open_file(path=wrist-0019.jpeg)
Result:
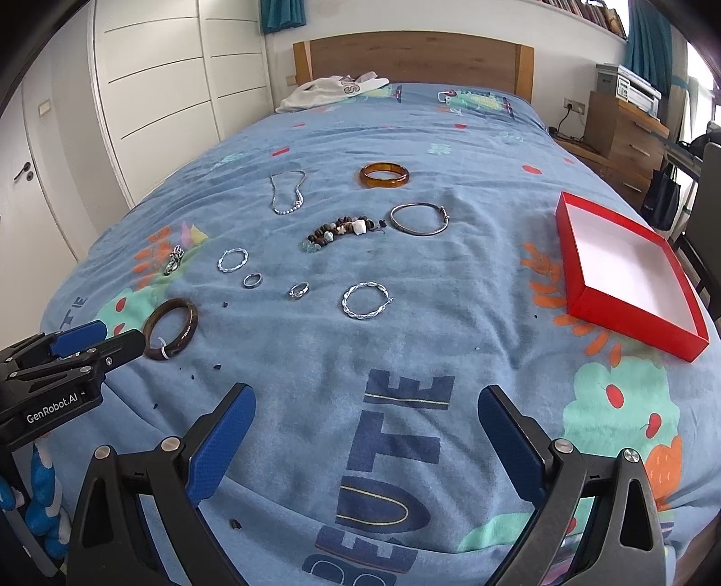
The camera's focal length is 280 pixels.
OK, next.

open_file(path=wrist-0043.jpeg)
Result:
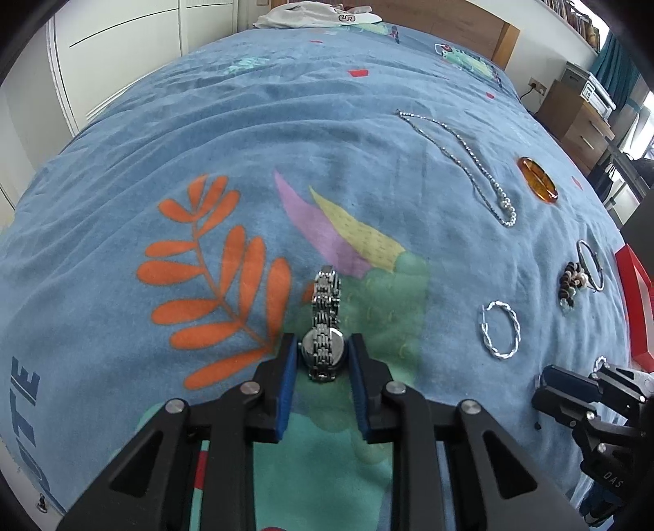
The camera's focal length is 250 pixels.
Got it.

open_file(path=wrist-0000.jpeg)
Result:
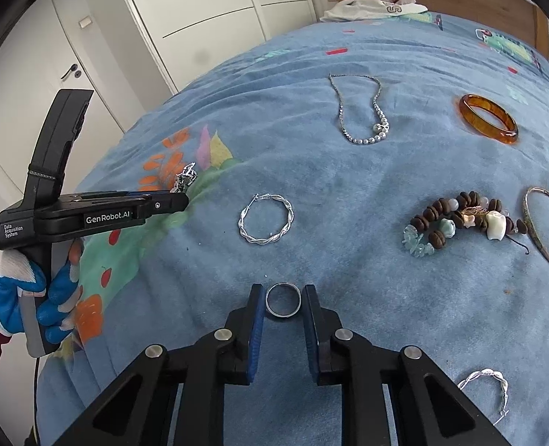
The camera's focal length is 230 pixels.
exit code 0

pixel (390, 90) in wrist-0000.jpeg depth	0.196 m.
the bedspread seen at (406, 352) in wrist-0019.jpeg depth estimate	0.198 m.
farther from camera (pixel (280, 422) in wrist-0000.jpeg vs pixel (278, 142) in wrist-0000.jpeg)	Pixel (278, 142) in wrist-0000.jpeg.
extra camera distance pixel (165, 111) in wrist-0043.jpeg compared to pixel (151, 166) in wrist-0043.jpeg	0.050 m.
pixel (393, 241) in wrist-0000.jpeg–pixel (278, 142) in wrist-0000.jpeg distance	0.129 m.
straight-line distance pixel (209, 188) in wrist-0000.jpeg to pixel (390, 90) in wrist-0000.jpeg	0.216 m.
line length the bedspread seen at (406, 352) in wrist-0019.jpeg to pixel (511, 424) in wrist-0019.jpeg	0.122 m.
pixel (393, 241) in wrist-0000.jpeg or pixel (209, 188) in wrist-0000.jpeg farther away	Pixel (209, 188) in wrist-0000.jpeg.
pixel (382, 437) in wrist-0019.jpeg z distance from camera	0.165 m.
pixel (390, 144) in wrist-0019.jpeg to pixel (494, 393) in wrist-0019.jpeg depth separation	0.426 m.
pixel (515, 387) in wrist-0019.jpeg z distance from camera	0.171 m.
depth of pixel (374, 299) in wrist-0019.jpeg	0.234 m.
